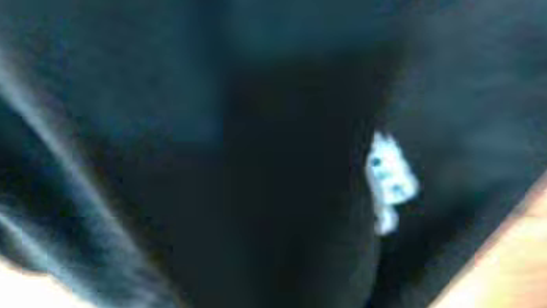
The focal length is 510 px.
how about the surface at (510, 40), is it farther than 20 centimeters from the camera no
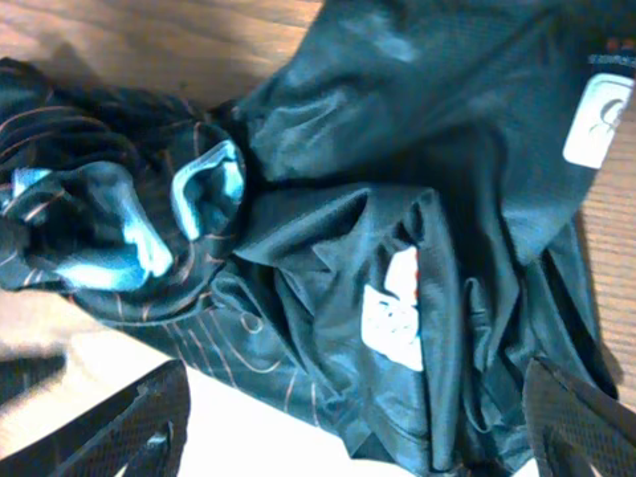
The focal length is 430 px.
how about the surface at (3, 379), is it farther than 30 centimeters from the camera no
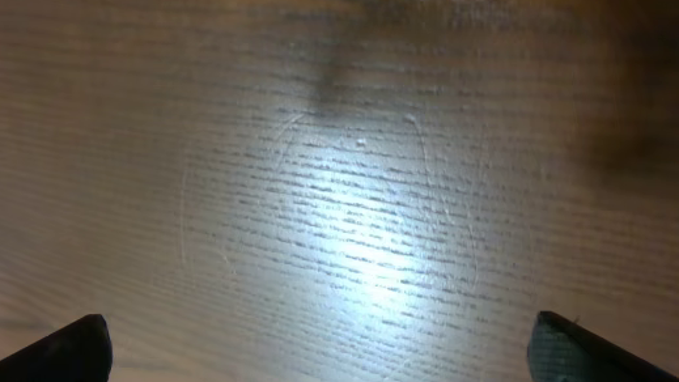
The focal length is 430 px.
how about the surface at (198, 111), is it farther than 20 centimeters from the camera no
